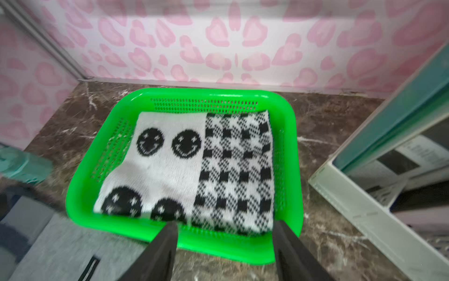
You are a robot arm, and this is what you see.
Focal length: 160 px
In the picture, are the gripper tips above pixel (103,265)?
Yes.
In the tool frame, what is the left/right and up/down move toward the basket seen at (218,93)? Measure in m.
It's 0.011 metres to the left and 0.024 metres up in the gripper's frame.
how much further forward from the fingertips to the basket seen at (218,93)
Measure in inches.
Roughly 10.7 inches.
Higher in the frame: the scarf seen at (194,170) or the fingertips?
In the frame, the scarf seen at (194,170) appears higher than the fingertips.
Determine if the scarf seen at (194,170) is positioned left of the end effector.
Yes
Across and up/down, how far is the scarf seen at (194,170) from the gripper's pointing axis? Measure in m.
In the gripper's frame, pointing the fingers straight at the scarf seen at (194,170) calls for a shift of 0.056 metres to the left and 0.092 metres down.
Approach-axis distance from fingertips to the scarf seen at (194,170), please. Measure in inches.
7.2 inches.
